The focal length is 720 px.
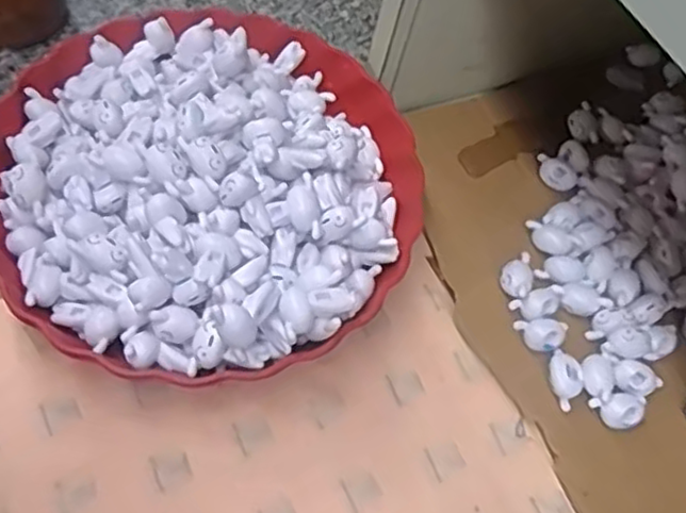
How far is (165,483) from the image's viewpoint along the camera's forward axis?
0.362 m

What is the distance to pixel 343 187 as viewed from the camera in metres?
0.406

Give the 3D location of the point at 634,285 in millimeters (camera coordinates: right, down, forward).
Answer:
(171, 17, 428)

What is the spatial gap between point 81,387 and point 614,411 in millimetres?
281

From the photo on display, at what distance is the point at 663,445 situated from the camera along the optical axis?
0.390 meters

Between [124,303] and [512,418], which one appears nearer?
[124,303]

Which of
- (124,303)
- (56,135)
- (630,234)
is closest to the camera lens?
(124,303)

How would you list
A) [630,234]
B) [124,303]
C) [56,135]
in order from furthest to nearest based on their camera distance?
[630,234], [56,135], [124,303]

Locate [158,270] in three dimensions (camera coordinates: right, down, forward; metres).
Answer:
(-0.088, 0.007, 0.339)

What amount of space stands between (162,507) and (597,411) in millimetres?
232

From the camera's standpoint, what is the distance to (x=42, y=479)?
0.352m

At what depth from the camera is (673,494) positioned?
38.0 cm

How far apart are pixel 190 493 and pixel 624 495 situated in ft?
0.727

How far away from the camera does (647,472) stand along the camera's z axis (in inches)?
15.07

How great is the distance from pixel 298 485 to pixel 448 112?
0.866 ft

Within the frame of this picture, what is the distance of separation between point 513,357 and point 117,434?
21.7cm

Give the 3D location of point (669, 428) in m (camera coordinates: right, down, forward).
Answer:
(0.176, 0.093, 0.396)

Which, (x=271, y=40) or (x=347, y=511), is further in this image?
(x=271, y=40)

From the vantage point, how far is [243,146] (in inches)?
15.46

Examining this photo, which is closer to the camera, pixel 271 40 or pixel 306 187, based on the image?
pixel 306 187

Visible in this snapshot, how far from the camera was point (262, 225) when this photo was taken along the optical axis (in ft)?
1.192

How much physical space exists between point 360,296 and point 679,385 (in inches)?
7.39

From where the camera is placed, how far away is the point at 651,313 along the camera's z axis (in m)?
0.419
